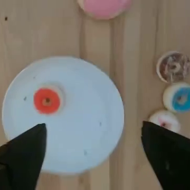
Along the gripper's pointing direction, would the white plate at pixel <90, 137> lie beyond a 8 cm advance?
Yes.

